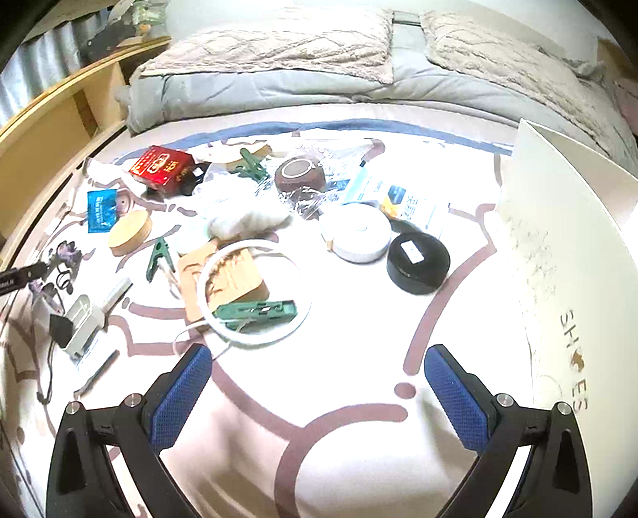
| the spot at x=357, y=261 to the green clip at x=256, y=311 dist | 8.4 cm |
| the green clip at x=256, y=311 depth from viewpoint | 15.7 cm |
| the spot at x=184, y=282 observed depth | 17.8 cm |
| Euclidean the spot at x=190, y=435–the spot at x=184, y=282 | 11.6 cm |
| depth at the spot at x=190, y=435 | 11.3 cm |
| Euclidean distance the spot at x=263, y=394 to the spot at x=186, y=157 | 28.5 cm |
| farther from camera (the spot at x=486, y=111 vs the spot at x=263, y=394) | the spot at x=486, y=111 |
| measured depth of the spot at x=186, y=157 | 26.8 cm |
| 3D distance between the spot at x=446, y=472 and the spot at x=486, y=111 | 69.5 cm |
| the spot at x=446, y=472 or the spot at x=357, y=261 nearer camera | the spot at x=446, y=472 |
